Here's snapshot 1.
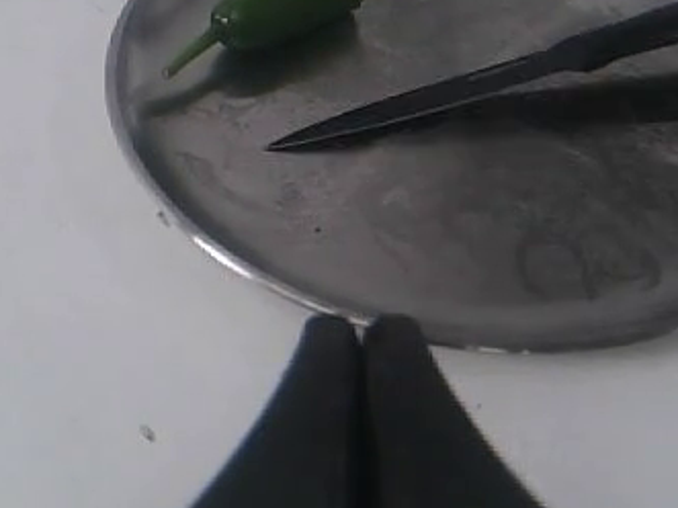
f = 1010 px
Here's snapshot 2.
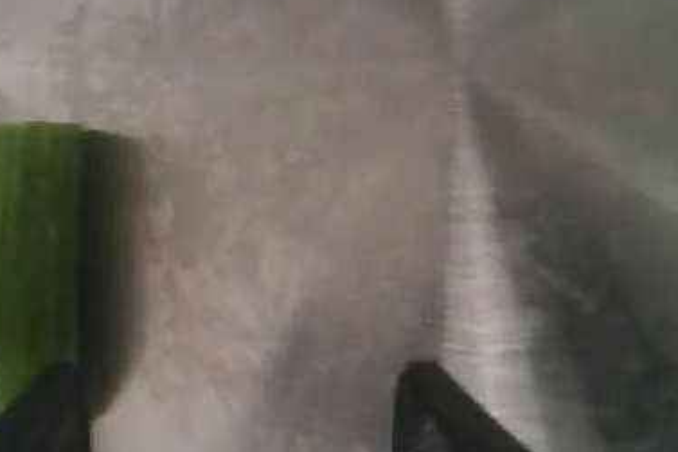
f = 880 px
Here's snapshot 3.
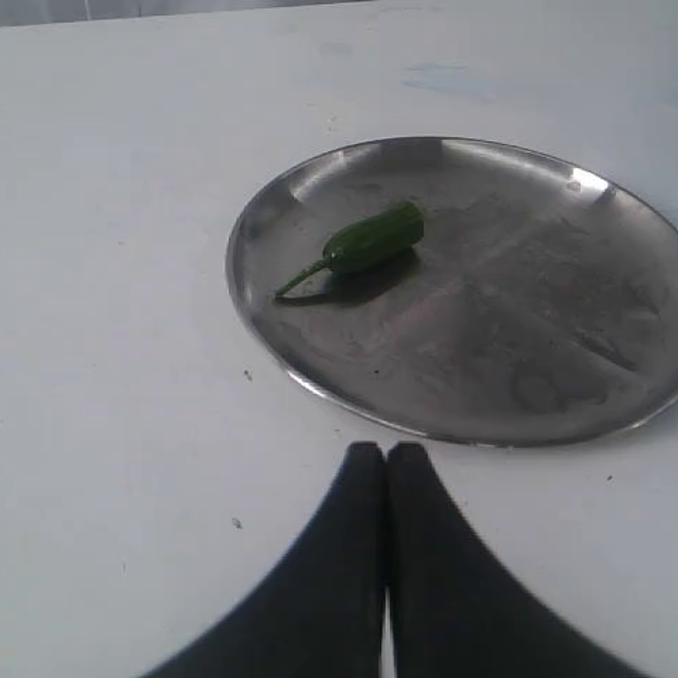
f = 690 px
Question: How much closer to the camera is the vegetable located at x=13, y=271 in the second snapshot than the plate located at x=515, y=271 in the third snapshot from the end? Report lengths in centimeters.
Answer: 14.1

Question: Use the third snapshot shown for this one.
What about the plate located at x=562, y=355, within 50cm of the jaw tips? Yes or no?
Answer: Yes

